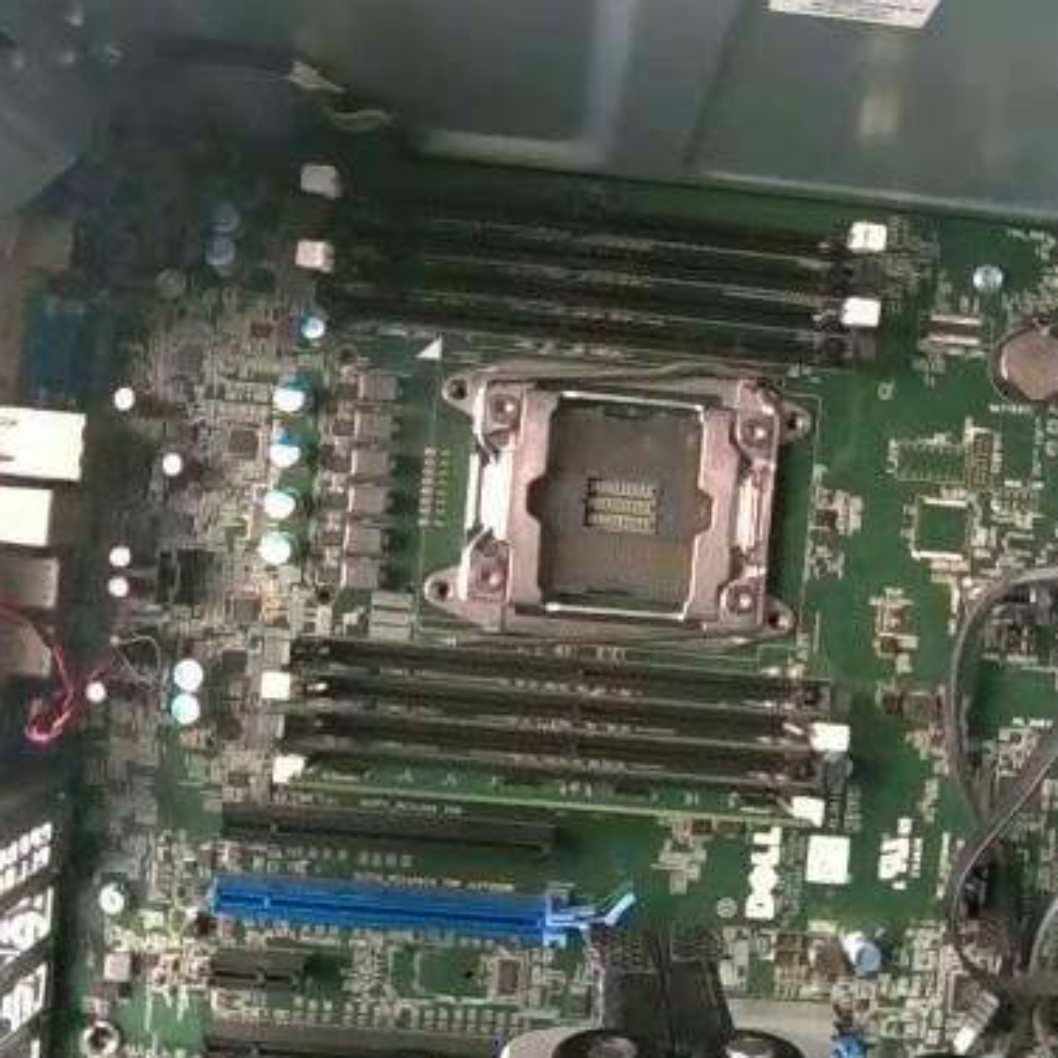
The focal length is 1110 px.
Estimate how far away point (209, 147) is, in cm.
30.7
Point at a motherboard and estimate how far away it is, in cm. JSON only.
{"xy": [552, 513], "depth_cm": 30.9}
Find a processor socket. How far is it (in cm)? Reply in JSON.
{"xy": [620, 485], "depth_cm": 31.1}
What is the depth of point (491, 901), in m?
0.310
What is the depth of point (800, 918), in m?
0.316
